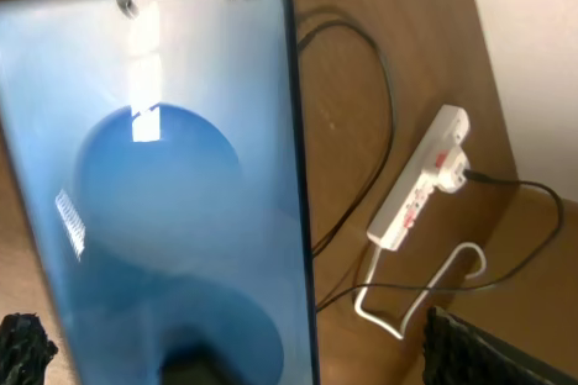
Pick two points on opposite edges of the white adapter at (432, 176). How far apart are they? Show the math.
True span ≈ 20.7 cm
Edges: (387, 250), (468, 120)
Span in pixels = sqrt((468 - 387)^2 + (250 - 120)^2) = 153 px
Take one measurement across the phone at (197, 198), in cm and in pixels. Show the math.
True span ≈ 7.2 cm
Edges: (27, 213), (305, 190)
Span in pixels = sqrt((305 - 27)^2 + (213 - 190)^2) = 279 px
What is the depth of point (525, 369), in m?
0.065
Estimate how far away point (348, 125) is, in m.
0.426
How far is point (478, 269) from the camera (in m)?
0.836
